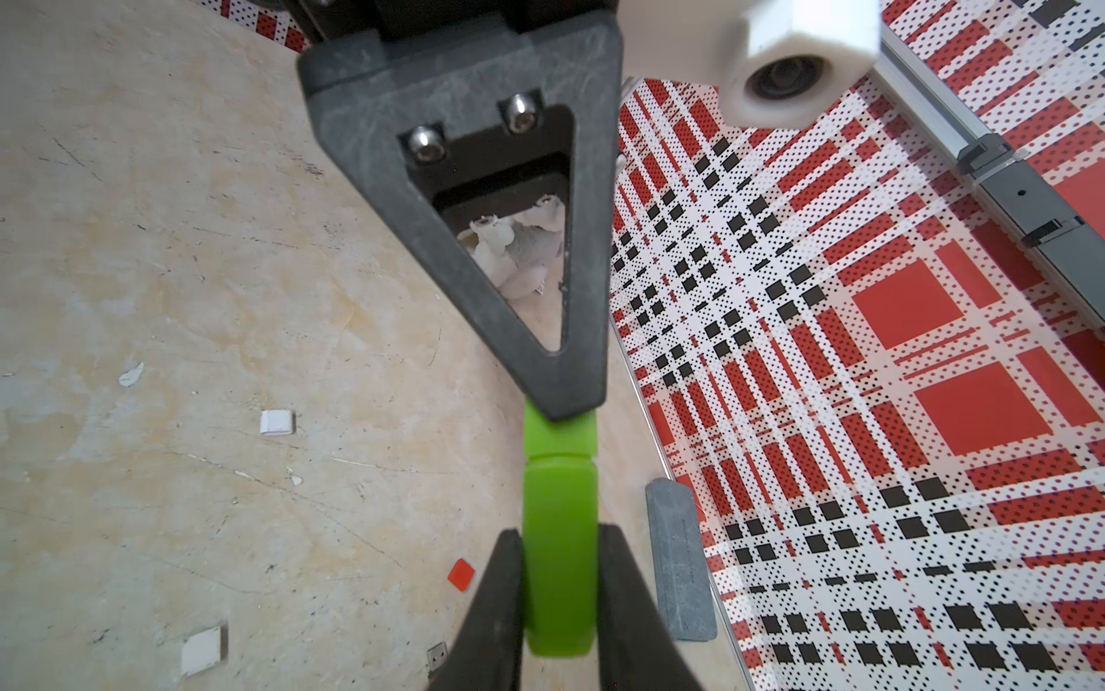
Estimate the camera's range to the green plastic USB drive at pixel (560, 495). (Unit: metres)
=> Approximately 0.088 m
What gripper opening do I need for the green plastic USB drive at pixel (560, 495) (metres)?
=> Approximately 0.017 m
